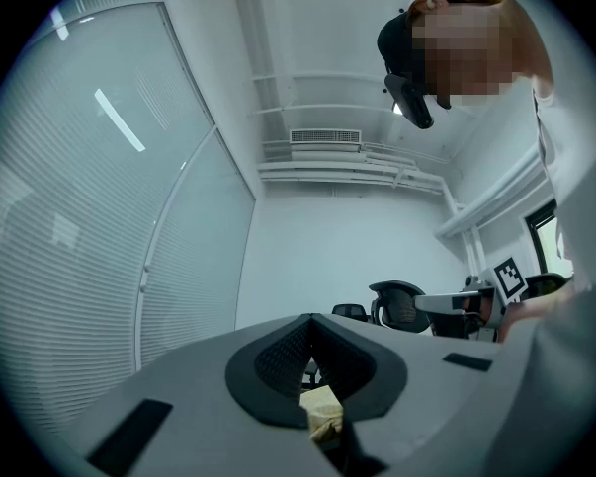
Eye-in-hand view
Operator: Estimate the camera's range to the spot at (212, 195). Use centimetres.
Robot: I'd say 116.6cm.
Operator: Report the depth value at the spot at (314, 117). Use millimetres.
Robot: Approximately 1898mm.
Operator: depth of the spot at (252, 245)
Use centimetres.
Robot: The camera is 191.8cm from the spot at (252, 245).
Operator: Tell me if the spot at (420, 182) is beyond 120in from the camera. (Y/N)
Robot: N
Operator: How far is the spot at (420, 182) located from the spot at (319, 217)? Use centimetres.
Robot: Looks like 175.0cm.
